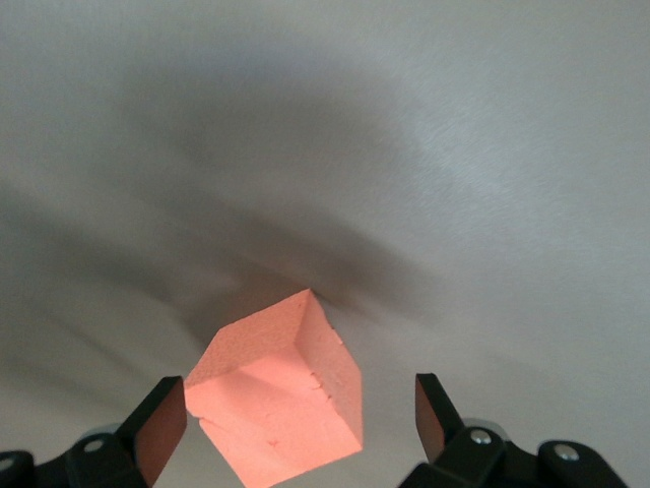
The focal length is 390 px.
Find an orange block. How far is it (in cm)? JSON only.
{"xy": [274, 385], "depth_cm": 15.7}
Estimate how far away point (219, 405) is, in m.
0.16
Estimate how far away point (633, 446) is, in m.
0.23
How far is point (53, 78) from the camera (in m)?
0.20
